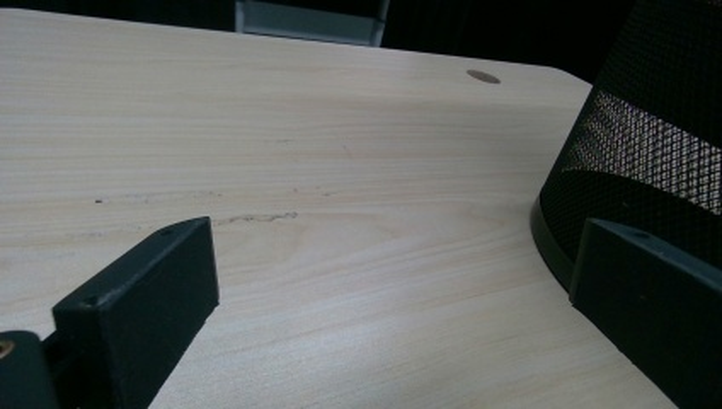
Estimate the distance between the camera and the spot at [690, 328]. approx. 6.7 cm
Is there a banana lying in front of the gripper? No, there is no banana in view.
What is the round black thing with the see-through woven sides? A mesh bin
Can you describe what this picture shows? Two dark gripper fingers reach over a pale wood-grain tabletop with a few small dark marks, with a black mesh container at the right and a dark background beyond.
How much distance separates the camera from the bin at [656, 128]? approx. 16.5 cm
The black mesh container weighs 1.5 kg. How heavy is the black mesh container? 1.5 kg
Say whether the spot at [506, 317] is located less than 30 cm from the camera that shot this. yes
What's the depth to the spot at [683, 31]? approx. 15.6 cm
